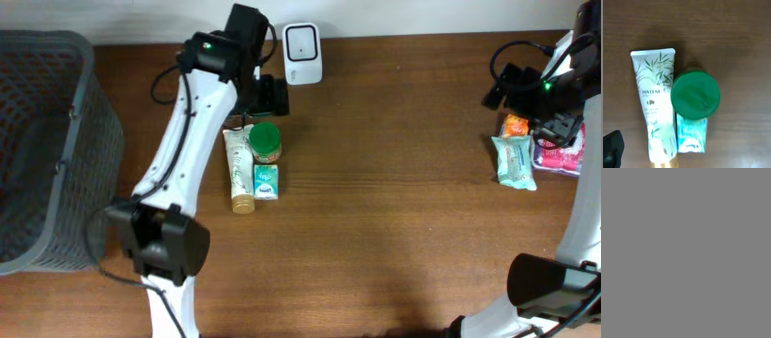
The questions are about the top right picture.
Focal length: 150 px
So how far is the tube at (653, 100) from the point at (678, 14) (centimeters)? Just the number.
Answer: 15.0
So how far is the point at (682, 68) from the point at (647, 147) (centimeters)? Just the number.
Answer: 16.6
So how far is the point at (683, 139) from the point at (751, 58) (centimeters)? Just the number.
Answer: 19.1
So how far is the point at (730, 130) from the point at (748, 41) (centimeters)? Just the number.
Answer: 17.4
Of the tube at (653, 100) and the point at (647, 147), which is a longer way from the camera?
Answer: point at (647, 147)
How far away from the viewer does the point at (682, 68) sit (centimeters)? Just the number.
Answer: 27.4
